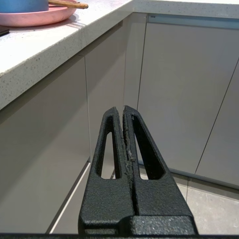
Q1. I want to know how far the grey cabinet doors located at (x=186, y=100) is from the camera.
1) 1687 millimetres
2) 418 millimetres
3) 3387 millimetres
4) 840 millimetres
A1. 4) 840 millimetres

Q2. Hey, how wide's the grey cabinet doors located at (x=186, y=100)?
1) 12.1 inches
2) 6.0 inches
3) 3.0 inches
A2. 1) 12.1 inches

